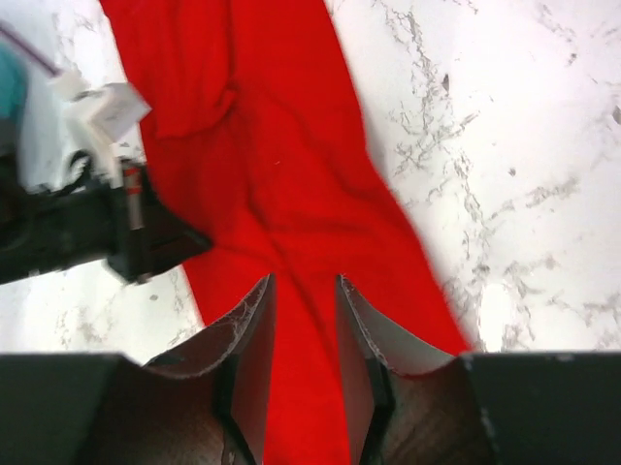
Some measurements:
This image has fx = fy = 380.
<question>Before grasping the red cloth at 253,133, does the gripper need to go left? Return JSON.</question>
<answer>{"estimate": true}</answer>
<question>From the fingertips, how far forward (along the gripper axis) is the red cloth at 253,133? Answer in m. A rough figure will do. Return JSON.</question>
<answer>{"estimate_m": 0.24}</answer>
